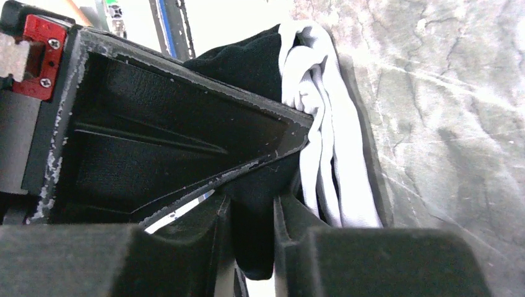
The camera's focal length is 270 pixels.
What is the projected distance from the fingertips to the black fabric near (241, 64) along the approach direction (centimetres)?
0.7 centimetres

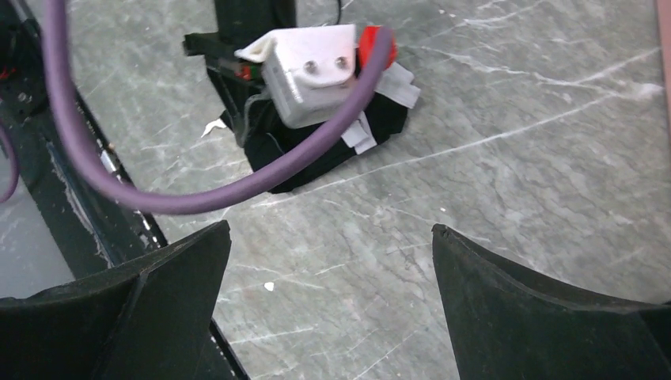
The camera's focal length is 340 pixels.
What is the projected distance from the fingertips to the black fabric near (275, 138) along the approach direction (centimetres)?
15.9 centimetres

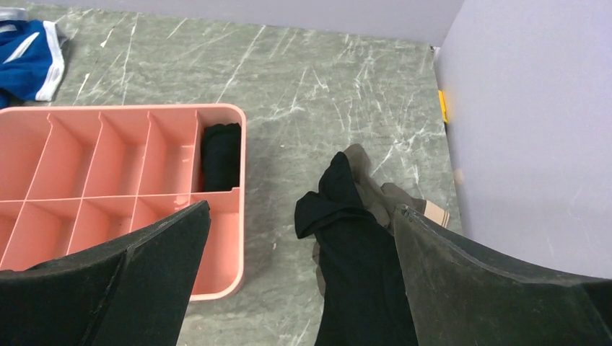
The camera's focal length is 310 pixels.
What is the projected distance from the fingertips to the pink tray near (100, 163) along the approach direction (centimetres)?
17.3 centimetres

